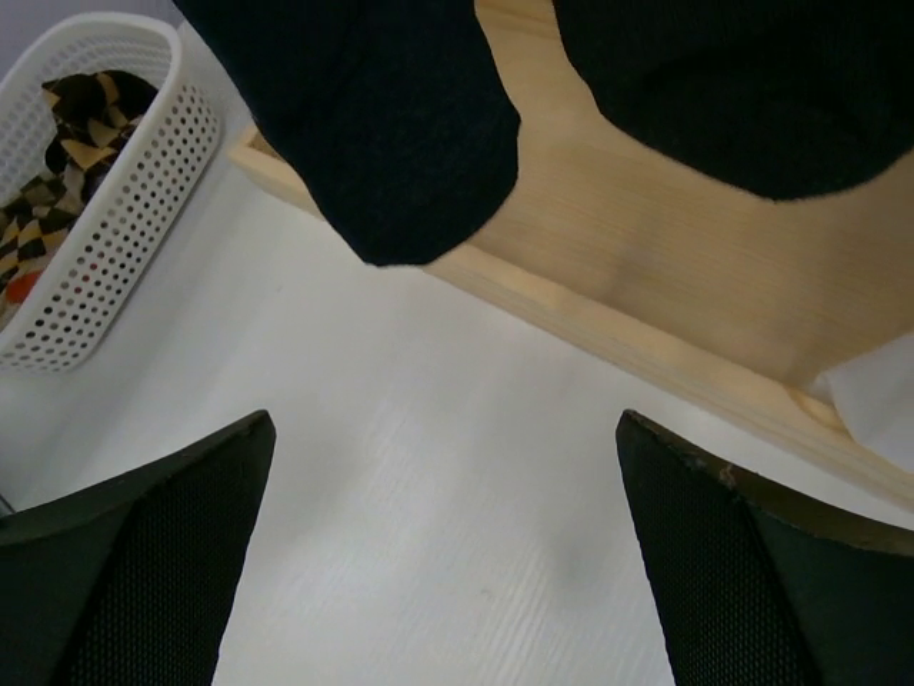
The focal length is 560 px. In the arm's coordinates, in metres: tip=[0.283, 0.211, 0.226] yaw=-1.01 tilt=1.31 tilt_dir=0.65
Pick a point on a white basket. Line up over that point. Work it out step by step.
White basket: at (83, 286)
Spot straight below the gripper: (555, 519)
Error right in the image ≈ -0.370 m
Error up in the image ≈ 0.191 m
Image right, in the arm's axes = (cos(yaw), sin(yaw)) = (cos(-1.01), sin(-1.01)) = (0.532, -0.847)
Image up, in the arm's axes = (-sin(yaw), cos(yaw)) = (0.847, 0.532)
Move = error right · image right + error up · image up = -0.370 · (0.532, -0.847) + 0.191 · (0.847, 0.532) = (-0.035, 0.415) m
New position = tip + move = (0.283, 0.211) + (-0.035, 0.415) = (0.248, 0.626) m
Length of the move = √((-0.035)² + 0.415²) = 0.416 m
Lined up before moving (within 0.02 m)? 0.416 ≥ 0.02, so no
